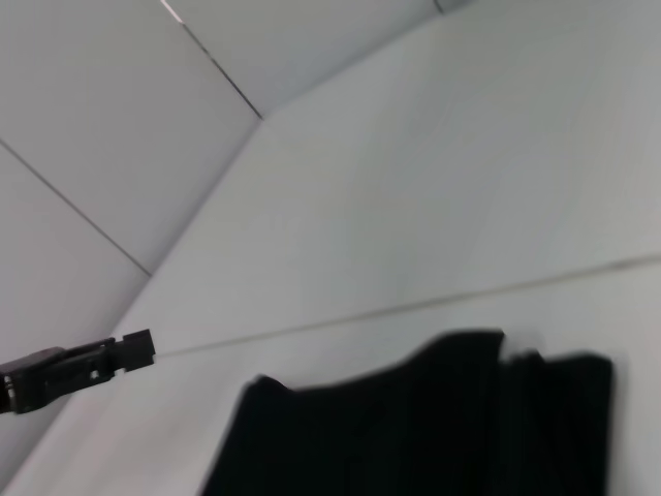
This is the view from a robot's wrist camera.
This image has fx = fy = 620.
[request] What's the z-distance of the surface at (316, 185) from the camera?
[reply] 30.4 inches
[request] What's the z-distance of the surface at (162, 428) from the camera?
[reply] 23.0 inches
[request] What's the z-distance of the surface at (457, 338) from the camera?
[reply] 15.7 inches
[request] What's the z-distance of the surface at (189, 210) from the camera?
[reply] 40.4 inches
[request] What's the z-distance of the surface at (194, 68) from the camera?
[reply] 42.5 inches
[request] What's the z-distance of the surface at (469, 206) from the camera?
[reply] 20.5 inches
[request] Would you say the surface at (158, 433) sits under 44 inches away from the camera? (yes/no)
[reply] yes
